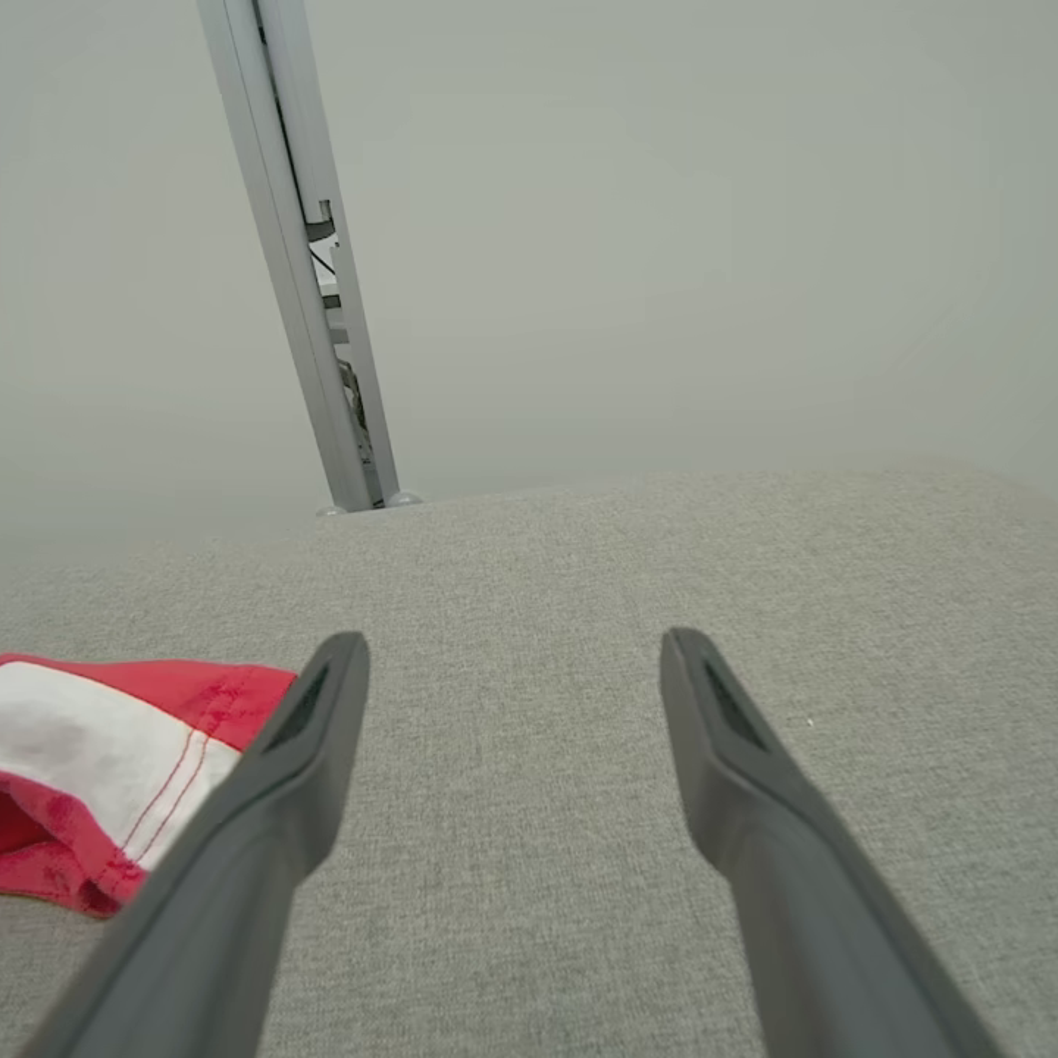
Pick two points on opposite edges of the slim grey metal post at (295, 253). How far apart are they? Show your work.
Physical span ≈ 7.1 cm
Edge pixels: (266, 260), (350, 241)
Span in pixels = √((350 - 266)² + (260 - 241)²) = 86 px
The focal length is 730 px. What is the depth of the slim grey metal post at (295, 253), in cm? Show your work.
Distance = focal length × physical span / span in pixels = 730 × 7.1 / 86 = 60.3 cm
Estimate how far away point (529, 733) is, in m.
0.234
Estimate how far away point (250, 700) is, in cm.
22.3
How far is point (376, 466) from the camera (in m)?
0.708
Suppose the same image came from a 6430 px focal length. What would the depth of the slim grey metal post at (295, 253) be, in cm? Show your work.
Distance = focal length × physical span / span in pixels = 6430 × 7.1 / 86 = 530.8 cm
